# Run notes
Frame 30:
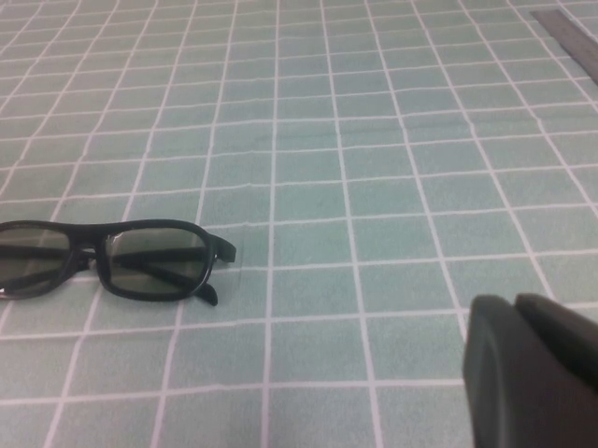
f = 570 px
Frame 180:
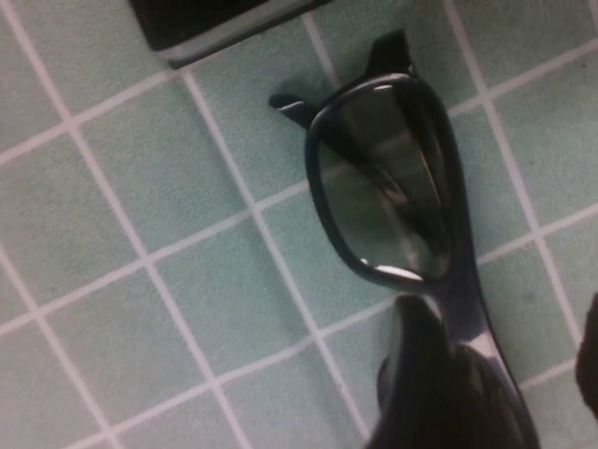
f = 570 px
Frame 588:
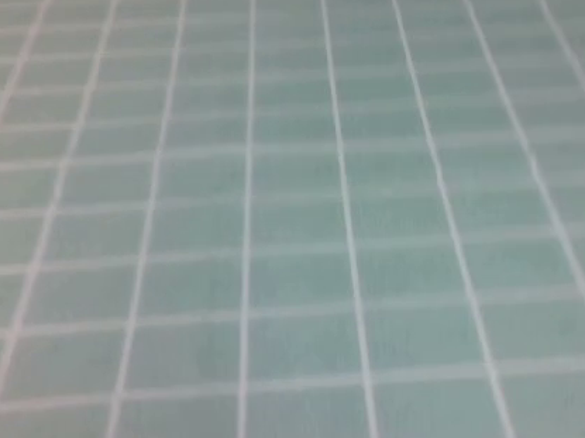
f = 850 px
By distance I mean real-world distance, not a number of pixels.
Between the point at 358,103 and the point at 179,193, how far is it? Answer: Around 0.131 m.
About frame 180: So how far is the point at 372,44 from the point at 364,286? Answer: Approximately 0.081 m.
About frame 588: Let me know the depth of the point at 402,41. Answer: It's about 0.581 m away.
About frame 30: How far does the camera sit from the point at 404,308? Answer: Approximately 0.313 m.
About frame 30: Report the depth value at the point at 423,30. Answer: It's roughly 0.599 m from the lens.
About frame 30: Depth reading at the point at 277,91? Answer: The point at 277,91 sits about 0.521 m away.
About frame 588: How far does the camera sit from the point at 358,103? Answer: Roughly 0.524 m from the viewpoint.
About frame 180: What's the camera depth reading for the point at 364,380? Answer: Somewhere near 0.206 m.
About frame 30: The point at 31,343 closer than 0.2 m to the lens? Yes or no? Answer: No.
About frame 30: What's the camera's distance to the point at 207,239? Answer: It's roughly 0.350 m from the lens.
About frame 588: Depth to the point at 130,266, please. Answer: Its depth is about 0.420 m.
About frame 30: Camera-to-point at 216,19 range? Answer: Maybe 0.673 m.
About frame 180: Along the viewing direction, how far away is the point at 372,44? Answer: About 0.184 m from the camera.
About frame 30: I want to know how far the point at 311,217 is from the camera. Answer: The point at 311,217 sits about 0.381 m away.
